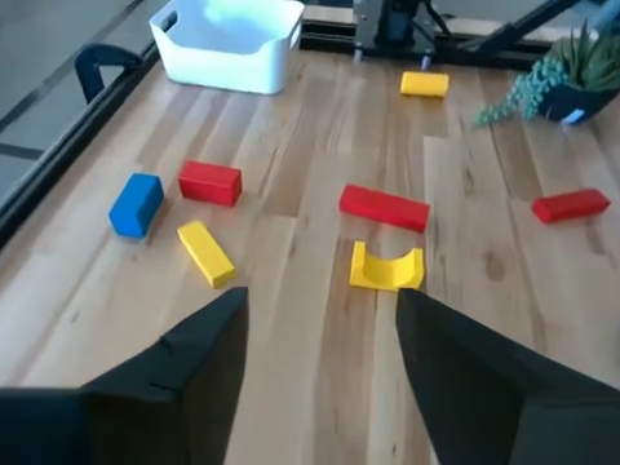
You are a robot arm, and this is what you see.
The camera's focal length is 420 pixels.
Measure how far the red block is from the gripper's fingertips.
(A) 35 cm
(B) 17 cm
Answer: A
